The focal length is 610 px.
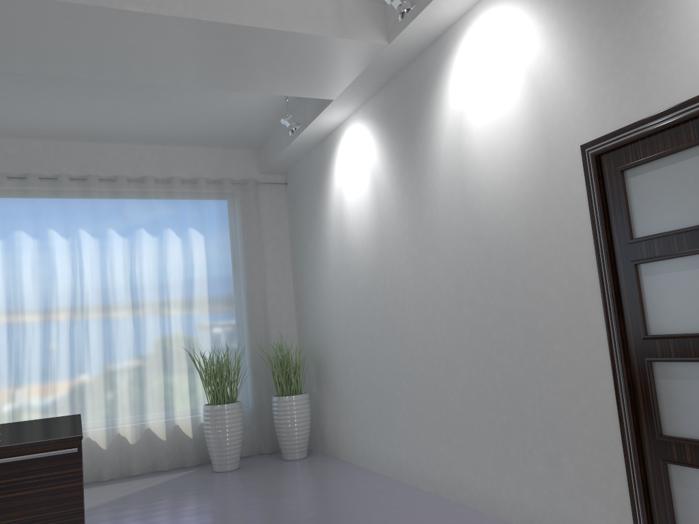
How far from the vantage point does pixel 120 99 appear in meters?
5.45

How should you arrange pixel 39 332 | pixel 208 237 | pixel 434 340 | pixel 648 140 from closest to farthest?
pixel 648 140, pixel 434 340, pixel 39 332, pixel 208 237

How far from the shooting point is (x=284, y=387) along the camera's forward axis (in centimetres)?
624

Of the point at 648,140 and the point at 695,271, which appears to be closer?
the point at 695,271

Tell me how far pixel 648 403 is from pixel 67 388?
5.24 m

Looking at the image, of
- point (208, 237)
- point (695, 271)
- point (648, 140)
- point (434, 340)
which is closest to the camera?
point (695, 271)

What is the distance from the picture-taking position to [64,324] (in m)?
6.03

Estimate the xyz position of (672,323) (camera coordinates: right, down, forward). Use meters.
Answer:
(1.43, 0.27, 2.68)

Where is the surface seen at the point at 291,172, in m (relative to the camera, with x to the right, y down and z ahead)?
(-0.68, -1.05, 7.09)

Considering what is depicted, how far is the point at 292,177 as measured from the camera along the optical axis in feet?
23.2

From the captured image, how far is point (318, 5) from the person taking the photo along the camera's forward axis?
405 cm

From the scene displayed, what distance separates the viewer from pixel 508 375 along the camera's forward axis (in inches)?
144

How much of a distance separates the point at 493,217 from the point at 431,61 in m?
1.32

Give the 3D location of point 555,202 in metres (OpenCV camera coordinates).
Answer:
(1.10, -0.32, 3.25)

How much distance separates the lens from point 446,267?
421cm

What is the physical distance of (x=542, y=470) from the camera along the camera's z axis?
341cm

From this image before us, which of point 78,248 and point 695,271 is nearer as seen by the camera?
point 695,271

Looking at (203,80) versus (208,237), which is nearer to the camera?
(203,80)

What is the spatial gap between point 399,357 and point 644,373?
229 centimetres

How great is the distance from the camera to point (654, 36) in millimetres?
2665

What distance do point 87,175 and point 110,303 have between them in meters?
1.36

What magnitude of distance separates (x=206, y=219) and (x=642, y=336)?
5011 millimetres

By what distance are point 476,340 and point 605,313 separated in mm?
1091
